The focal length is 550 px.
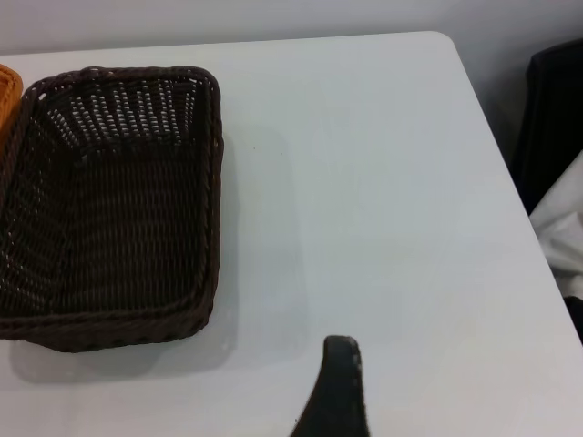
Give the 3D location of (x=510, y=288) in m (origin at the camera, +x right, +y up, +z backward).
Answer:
(0.214, -0.062, -0.533)

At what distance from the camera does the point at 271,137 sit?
641mm

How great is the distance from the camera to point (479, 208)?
58.6 centimetres

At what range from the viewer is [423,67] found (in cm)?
71.0

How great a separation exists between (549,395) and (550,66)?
477 millimetres

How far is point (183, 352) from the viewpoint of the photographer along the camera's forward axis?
1.630 feet

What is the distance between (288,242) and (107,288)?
0.18m

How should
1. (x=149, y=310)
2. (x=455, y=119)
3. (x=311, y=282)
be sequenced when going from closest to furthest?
(x=149, y=310)
(x=311, y=282)
(x=455, y=119)

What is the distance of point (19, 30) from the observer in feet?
2.36

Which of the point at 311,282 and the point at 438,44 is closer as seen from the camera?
the point at 311,282

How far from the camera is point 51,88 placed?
573mm

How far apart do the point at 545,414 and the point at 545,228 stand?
35.2 centimetres

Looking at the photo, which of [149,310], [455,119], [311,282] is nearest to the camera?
[149,310]

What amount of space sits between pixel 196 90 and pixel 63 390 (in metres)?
0.32

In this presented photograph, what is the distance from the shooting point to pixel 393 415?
467mm

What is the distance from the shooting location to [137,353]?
49.6 centimetres

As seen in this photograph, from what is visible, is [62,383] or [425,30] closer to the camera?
[62,383]

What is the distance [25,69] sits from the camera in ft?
2.33

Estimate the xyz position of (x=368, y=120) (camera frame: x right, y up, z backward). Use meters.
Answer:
(0.097, 0.122, -0.658)

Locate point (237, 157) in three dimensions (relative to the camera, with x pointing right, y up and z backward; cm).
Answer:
(-5.6, 7.4, -62.4)

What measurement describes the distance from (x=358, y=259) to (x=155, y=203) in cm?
22.0

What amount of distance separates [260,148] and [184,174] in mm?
91
